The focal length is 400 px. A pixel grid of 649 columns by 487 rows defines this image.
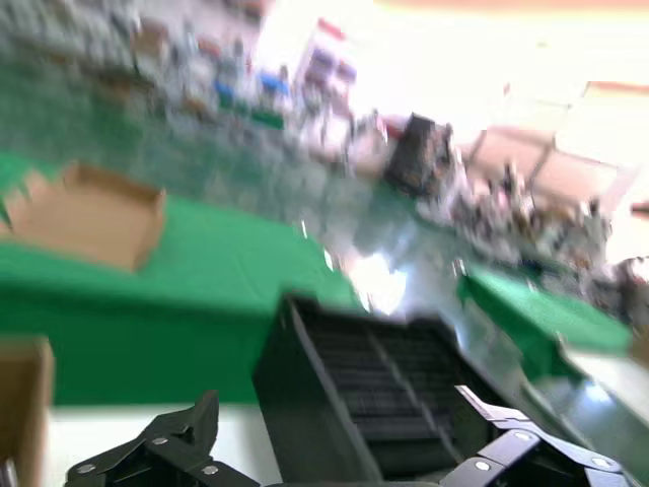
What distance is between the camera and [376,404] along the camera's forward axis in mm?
508

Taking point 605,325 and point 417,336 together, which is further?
point 605,325

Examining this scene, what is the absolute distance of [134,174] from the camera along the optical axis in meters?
3.55

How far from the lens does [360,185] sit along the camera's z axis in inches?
275.20

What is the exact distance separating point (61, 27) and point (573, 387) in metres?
6.41

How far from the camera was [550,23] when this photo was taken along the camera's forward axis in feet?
17.24

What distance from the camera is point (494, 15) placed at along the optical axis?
5.68 m

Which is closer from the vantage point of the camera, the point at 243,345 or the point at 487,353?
the point at 243,345

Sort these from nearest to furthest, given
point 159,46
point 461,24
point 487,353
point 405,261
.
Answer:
point 487,353, point 405,261, point 159,46, point 461,24

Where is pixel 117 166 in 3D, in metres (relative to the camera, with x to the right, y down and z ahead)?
(-1.827, -0.668, 3.527)

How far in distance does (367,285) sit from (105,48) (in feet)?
15.70

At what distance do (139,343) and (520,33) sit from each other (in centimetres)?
687.1

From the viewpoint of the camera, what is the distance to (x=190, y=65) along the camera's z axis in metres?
5.75

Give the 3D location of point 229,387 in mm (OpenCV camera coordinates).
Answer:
(-209, 328, 897)

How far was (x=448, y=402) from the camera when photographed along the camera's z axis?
57.1 cm

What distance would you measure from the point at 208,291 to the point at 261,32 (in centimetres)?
603.6

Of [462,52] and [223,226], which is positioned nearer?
[223,226]

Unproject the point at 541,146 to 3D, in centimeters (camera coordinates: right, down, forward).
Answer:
(350.3, -152.2, 631.0)

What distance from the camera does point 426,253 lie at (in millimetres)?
5046

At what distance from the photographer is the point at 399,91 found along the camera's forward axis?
661.1cm

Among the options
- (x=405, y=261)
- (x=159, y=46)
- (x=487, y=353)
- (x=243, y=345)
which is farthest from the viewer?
(x=159, y=46)

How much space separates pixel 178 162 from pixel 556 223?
413.4cm

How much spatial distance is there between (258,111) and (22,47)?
309.2 centimetres
